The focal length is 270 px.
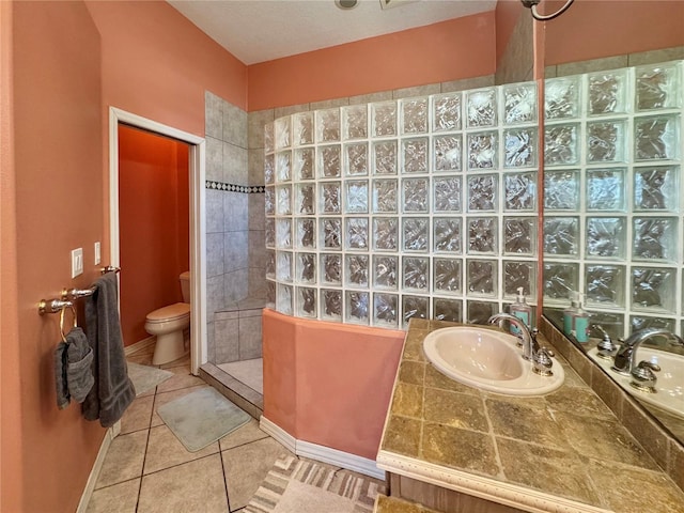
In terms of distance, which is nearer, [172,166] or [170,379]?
[170,379]

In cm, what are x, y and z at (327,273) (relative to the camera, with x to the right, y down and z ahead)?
(-8, 9, 144)

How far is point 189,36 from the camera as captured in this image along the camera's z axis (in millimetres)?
2023

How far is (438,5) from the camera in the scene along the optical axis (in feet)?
5.93

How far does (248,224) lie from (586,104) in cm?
250

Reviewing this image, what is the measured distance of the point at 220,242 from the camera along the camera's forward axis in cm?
236

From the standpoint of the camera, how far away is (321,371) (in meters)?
1.43

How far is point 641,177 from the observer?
715mm

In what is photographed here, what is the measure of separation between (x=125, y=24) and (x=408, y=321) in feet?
7.71

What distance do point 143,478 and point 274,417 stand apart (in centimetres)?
66

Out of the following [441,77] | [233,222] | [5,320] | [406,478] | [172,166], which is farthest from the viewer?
[172,166]

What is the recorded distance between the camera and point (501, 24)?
1.71 m

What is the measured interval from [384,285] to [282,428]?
1047 mm

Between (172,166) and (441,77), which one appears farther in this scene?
(172,166)

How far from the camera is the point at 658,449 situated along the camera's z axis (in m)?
0.55

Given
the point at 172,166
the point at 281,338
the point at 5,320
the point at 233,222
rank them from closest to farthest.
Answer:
the point at 5,320 < the point at 281,338 < the point at 233,222 < the point at 172,166

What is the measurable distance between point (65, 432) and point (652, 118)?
7.10 ft

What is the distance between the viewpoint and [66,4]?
1.07 meters

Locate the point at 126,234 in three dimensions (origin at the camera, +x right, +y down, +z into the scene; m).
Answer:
(-2.04, -0.21, 2.56)

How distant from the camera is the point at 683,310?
610 mm

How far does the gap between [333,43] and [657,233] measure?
244 centimetres

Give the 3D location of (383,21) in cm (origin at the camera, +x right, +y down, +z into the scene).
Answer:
(30, -171, 197)

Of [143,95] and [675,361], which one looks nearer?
[675,361]
